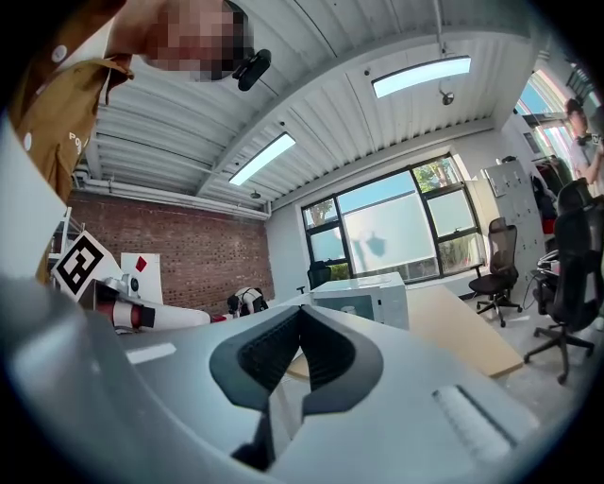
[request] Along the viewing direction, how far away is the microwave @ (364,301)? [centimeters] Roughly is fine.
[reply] around 62 centimeters
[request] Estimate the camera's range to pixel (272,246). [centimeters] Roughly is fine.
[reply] around 375 centimeters
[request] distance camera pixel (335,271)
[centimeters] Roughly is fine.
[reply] around 304 centimeters
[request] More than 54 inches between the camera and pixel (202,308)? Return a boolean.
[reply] true
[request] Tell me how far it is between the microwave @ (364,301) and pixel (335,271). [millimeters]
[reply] around 2497 millimeters
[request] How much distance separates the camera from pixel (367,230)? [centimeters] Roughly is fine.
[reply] around 268 centimeters
